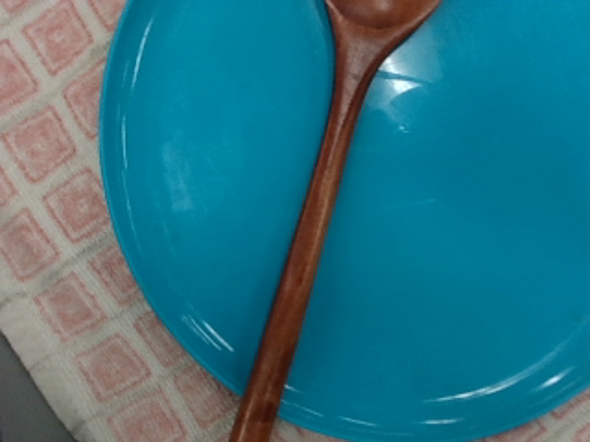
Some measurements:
Q: Camera distance of the surface at x=106, y=312? I need it in mm. Reply in plain English.
A: Looking through the camera, the surface at x=106, y=312 is about 171 mm away.
Q: How far away does the surface at x=59, y=116 sit from the point where this was shot? I need it in mm. Reply in plain English.
A: From the lens, the surface at x=59, y=116 is about 170 mm away.
Q: Given 70 mm, is the surface at x=565, y=210 nearer the camera than that? True or false?
A: False.
Q: i need the depth for the surface at x=216, y=186
I need it in mm. Reply in plain English.
A: The surface at x=216, y=186 sits 167 mm from the camera.
